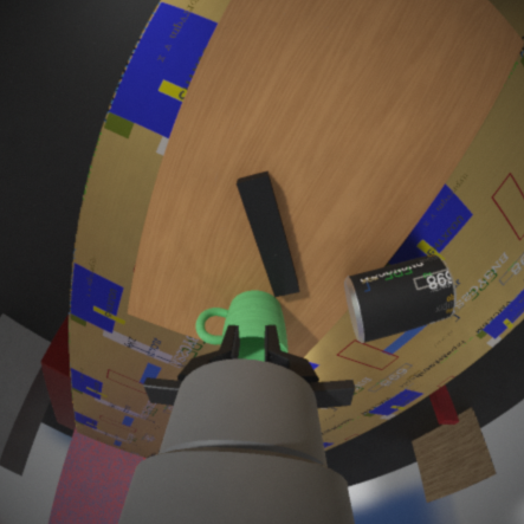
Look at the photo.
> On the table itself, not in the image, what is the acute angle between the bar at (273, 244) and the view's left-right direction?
Approximately 74°.
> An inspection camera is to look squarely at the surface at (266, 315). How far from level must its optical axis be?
Approximately 3°.
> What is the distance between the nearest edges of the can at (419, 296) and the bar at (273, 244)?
Approximately 5 cm.
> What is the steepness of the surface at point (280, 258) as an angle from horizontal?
Approximately 0°.
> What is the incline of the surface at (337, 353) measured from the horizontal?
Approximately 0°.
